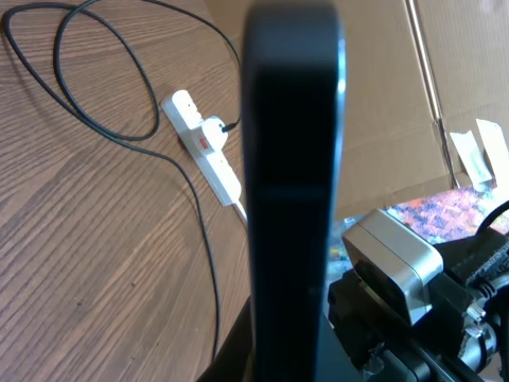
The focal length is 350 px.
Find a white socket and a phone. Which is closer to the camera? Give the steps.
White socket: at (207, 143), depth ≈ 53.3 cm
Phone: at (291, 180), depth ≈ 4.6 cm
Compare the depths: 4.6 < 53.3
Closer: phone
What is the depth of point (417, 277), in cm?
13.8
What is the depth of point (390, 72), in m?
0.842
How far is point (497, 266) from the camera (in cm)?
15.0
